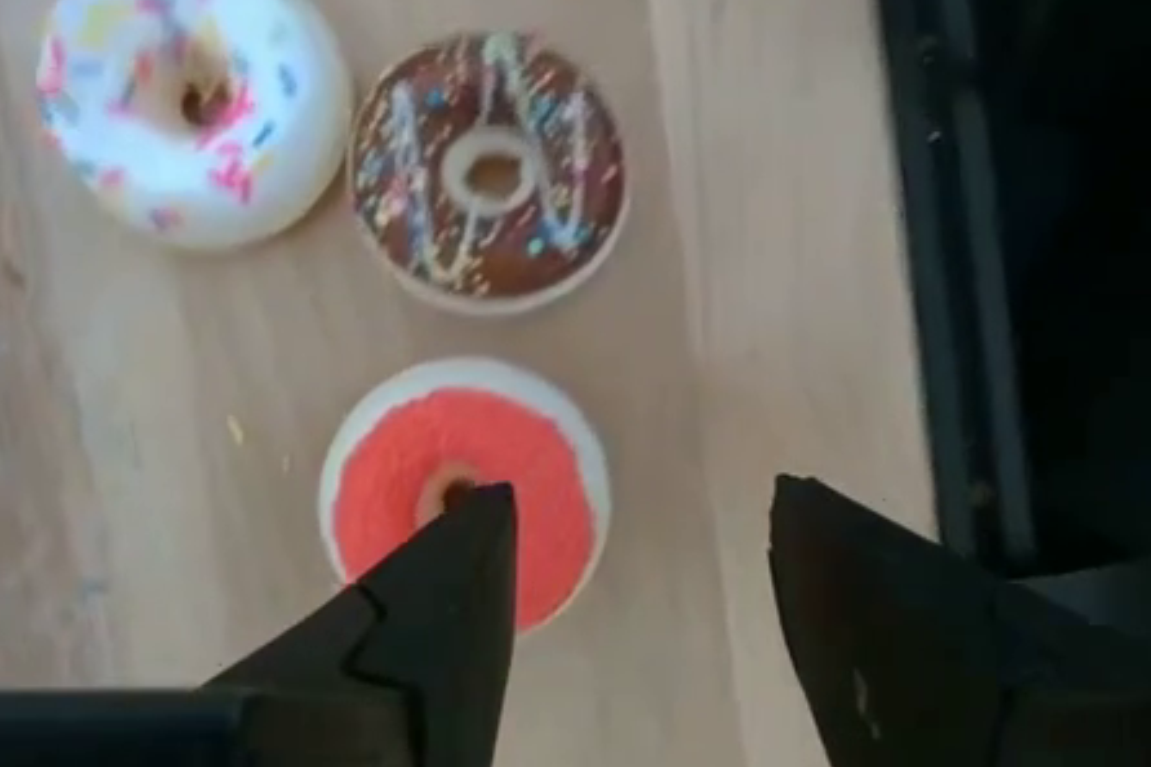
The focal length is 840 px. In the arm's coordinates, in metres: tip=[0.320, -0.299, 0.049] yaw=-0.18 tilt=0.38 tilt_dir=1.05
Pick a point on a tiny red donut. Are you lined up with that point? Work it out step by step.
Tiny red donut: pixel (468, 427)
Spot straight below the gripper: (596, 469)
Gap right in the image: about -0.022 m
Gap up in the image: about 0.007 m
Image right, in the arm's axes = (cos(yaw), sin(yaw)) = (cos(-0.18), sin(-0.18)) = (0.984, -0.179)
Image up, in the arm's axes = (-sin(yaw), cos(yaw)) = (0.179, 0.984)
Move = gap right * image right + gap up * image up = -0.022 * (0.984, -0.179) + 0.007 * (0.179, 0.984) = (-0.020, 0.011) m
New position = tip + move = (0.320, -0.299) + (-0.020, 0.011) = (0.300, -0.288) m
Length of the move = sqrt((-0.020)^2 + 0.011^2) = 0.023 m
Lined up (within 0.02 m)? 0.023 >= 0.02, so no
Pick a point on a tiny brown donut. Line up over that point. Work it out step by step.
Tiny brown donut: pixel (486, 99)
Spot straight below the gripper: (596, 469)
Gap right in the image: about -0.018 m
Gap up in the image: about 0.063 m
Image right, in the arm's axes = (cos(yaw), sin(yaw)) = (cos(-0.18), sin(-0.18)) = (0.984, -0.179)
Image up, in the arm's axes = (-sin(yaw), cos(yaw)) = (0.179, 0.984)
Move = gap right * image right + gap up * image up = -0.018 * (0.984, -0.179) + 0.063 * (0.179, 0.984) = (-0.006, 0.065) m
New position = tip + move = (0.320, -0.299) + (-0.006, 0.065) = (0.314, -0.234) m
Length of the move = sqrt((-0.006)^2 + 0.065^2) = 0.065 m
Lined up already (within 0.02 m)? 0.065 >= 0.02, so no
